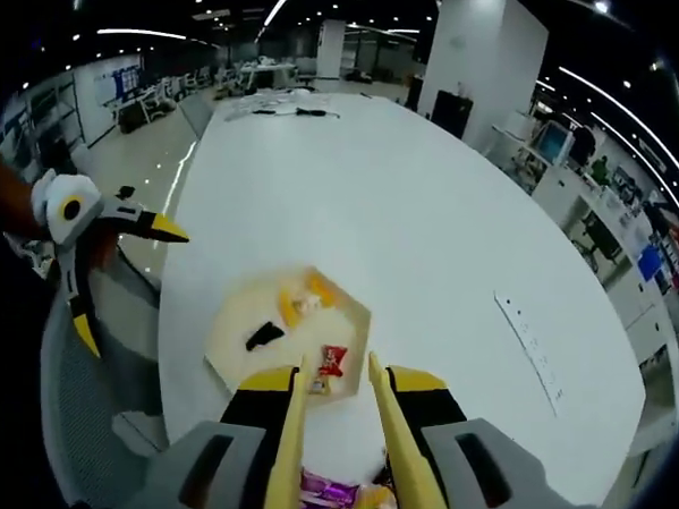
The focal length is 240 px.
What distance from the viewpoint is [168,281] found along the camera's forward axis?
336 millimetres

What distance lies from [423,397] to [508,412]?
34.1 cm

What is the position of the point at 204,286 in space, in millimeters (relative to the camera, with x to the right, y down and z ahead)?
(-218, 49, 342)

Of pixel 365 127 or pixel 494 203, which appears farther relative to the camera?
pixel 365 127

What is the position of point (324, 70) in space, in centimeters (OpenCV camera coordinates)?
(-40.5, -470.2, 480.0)

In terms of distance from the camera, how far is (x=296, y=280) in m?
0.348

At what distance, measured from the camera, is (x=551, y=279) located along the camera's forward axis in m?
0.437

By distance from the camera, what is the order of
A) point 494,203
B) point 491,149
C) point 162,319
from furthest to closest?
point 491,149 > point 494,203 > point 162,319

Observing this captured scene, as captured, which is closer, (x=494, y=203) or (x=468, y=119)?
(x=494, y=203)

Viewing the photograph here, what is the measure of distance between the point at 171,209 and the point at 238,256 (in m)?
2.424

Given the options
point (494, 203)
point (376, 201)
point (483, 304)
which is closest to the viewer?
point (483, 304)

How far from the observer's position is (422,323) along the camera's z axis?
1.114ft

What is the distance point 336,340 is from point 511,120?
2.639 meters

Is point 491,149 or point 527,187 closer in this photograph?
point 527,187

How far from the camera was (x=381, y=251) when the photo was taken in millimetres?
432

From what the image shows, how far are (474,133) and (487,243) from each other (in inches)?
97.20

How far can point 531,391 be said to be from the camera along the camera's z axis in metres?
0.255

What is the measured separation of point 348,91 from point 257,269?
5.255m

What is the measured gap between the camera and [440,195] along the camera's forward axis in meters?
0.596

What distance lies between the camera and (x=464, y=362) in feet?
0.978

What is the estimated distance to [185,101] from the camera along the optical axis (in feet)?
2.389

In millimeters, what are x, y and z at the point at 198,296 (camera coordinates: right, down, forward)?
(-222, 64, 328)

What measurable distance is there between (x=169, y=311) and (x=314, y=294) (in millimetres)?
238
